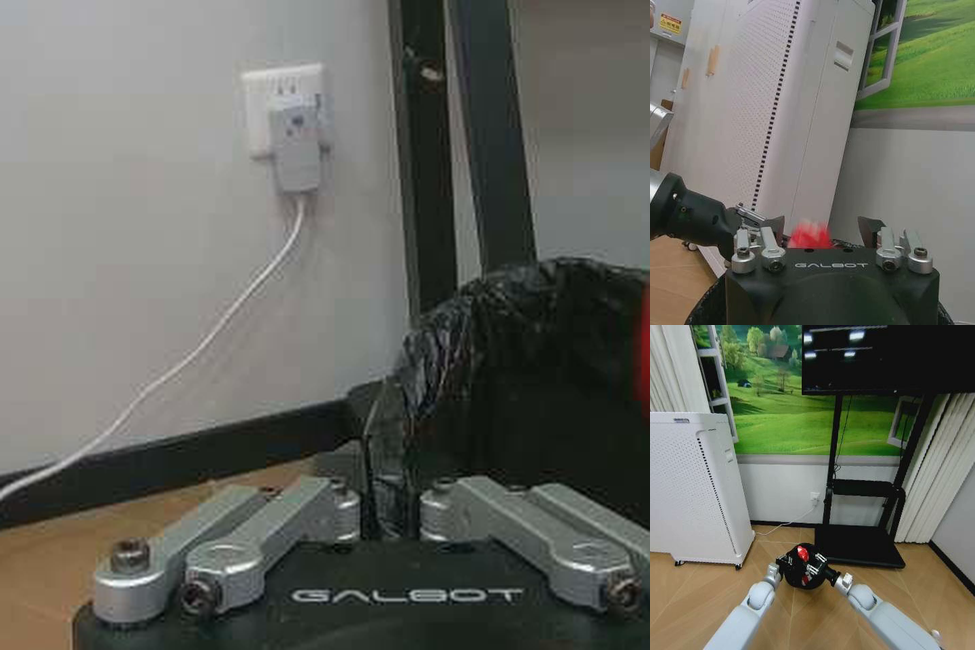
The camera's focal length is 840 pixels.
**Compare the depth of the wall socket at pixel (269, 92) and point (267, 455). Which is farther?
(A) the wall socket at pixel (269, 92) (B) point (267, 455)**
B

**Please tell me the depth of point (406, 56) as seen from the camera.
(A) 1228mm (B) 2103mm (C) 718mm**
C

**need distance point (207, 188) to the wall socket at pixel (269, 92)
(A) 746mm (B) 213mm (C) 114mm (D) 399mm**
C

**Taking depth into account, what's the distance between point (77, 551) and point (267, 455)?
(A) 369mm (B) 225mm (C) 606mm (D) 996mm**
B

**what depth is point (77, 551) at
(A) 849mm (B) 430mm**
A

